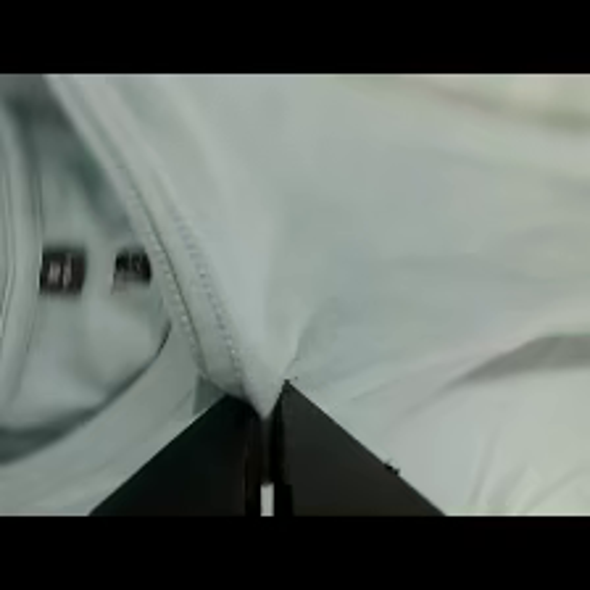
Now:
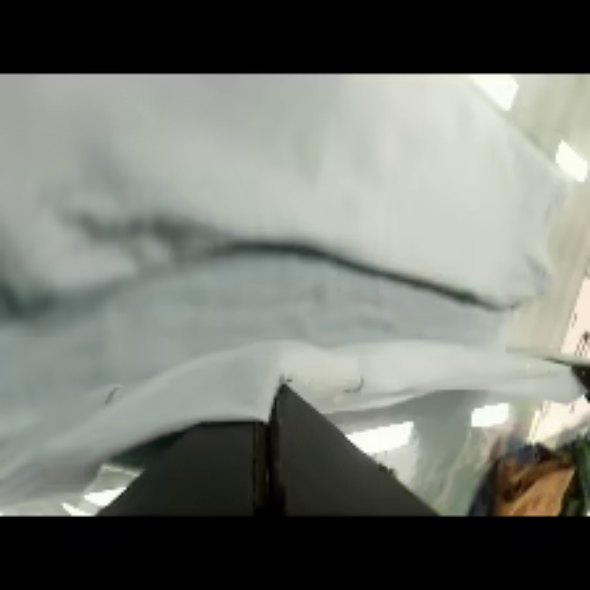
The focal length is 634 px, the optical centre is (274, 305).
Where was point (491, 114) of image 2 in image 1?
out of view
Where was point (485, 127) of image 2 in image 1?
out of view
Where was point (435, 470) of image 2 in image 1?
out of view
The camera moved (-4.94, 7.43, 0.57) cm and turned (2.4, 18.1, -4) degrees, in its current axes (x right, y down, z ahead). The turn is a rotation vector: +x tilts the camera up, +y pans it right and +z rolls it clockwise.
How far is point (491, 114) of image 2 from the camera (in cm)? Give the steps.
In image 1: out of view, so can't triangulate
Depth by eye ≈ 47.9 cm
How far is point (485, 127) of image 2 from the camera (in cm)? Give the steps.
In image 1: out of view, so can't triangulate
Depth by eye ≈ 47.7 cm
